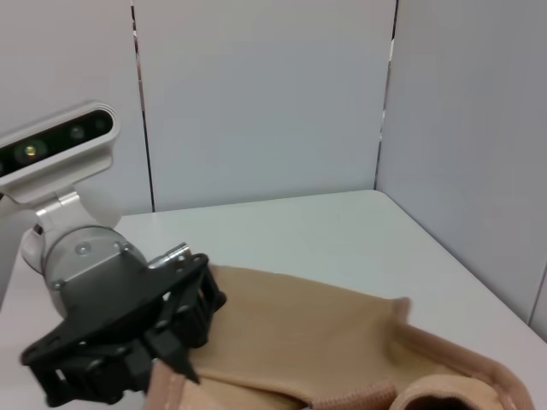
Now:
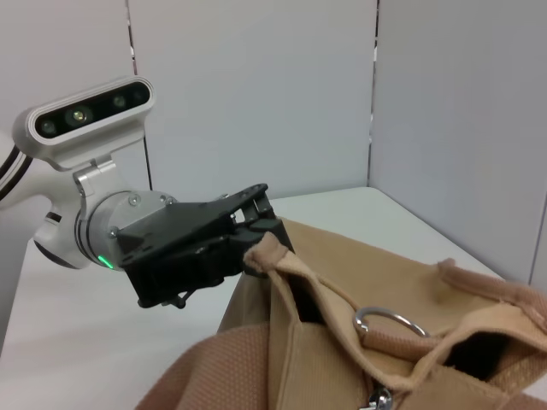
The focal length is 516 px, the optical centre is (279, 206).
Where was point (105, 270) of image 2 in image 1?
hidden
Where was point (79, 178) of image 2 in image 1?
[38, 212]
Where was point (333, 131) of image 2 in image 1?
[340, 130]
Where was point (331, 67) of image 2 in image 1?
[341, 64]
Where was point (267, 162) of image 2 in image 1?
[269, 160]
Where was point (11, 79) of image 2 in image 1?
out of view
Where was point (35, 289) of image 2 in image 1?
[19, 290]
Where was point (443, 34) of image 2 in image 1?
[460, 39]
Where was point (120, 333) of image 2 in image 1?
hidden
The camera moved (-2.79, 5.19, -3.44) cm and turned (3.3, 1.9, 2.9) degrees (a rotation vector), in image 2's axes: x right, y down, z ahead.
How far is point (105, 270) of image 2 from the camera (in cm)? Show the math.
Same point in image 1: hidden, so can't triangulate
Estimated depth: about 71.7 cm
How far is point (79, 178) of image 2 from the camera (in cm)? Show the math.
Same point in image 1: (38, 212)
Lens distortion: small
Without the rotation = (38, 212) rotated by (-3.3, -1.9, -2.9) degrees = (17, 255)
Parallax in y = 255 - 178 = 77 px
Pixels from centre = 255 - 206 = 49 px
Depth = (focal length * move down - pixels from centre * move ahead) / parallax = (516 * 5.19 - 49 * (-3.44)) / 77 = (2678.04 - (-168.56)) / 77 = 2846.6 / 77 = 37.0 cm
